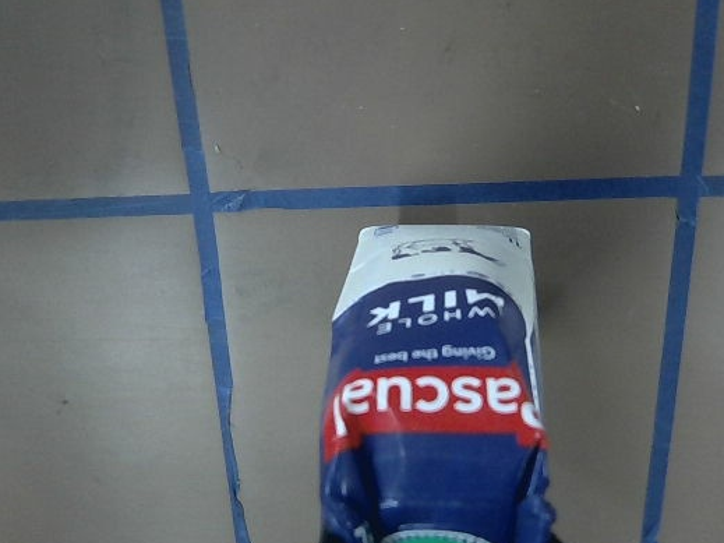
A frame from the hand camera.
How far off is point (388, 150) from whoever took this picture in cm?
31.2

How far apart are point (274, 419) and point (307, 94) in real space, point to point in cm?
17.5

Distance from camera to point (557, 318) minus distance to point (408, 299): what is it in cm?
15.9

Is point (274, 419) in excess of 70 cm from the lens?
Nope

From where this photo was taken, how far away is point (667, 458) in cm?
34.7

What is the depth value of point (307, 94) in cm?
30.8

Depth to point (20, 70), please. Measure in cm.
31.5

